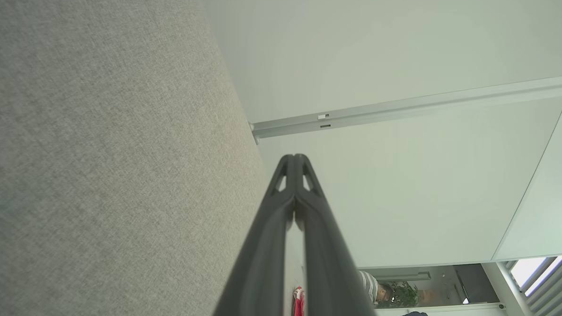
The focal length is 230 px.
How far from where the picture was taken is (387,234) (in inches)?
40.70

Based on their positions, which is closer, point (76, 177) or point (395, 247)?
point (76, 177)

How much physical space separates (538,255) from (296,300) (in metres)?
1.333

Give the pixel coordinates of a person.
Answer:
(374,289)

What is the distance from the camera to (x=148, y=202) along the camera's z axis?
17.2cm

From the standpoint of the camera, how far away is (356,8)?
1.650 feet

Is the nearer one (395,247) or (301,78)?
(301,78)

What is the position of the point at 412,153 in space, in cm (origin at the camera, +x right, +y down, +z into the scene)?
(44.1, -1.3, 75.2)

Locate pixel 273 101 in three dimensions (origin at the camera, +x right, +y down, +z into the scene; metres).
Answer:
(-0.021, -0.168, 0.684)

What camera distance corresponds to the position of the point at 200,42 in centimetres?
27.3

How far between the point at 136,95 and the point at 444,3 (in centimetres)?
63.5

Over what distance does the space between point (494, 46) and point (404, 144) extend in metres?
0.337

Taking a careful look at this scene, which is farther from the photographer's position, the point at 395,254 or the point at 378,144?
the point at 395,254

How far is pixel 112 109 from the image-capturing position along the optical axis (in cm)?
15.2

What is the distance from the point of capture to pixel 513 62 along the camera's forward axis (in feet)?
1.739

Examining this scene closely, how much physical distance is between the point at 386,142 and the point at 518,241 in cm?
87.1

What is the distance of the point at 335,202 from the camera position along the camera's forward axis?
0.944 meters

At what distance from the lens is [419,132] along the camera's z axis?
698 mm
